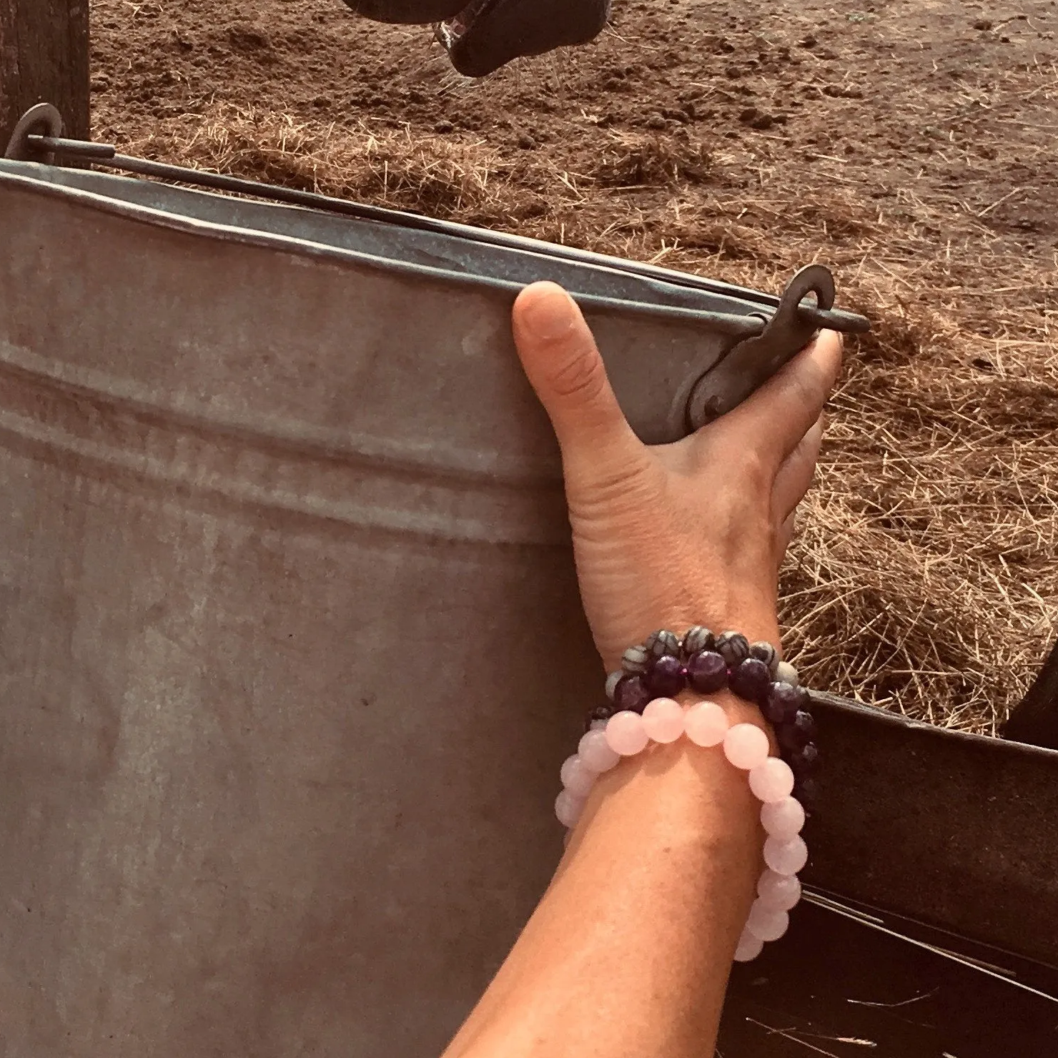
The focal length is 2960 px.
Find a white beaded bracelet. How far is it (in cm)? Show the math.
Location: (743, 759)
Opposite edges: (612, 715), (800, 873)
Apparent span = √((800 - 612)² + (873 - 715)²) = 246 px
Real span ≈ 6.1 cm
Distance from the camera = focal length × real span / apparent span = 2960 × 6.1 / 246 = 73.4 cm
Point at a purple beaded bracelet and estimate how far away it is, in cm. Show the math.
Location: (720, 675)
Opposite edges: (623, 653), (815, 720)
Apparent span = √((815 - 623)² + (720 - 653)²) = 203 px
Real span ≈ 5.1 cm
Distance from the camera = focal length × real span / apparent span = 2960 × 5.1 / 203 = 74.4 cm
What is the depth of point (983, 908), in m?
0.894
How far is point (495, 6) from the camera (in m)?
1.208
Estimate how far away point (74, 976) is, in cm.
81.7
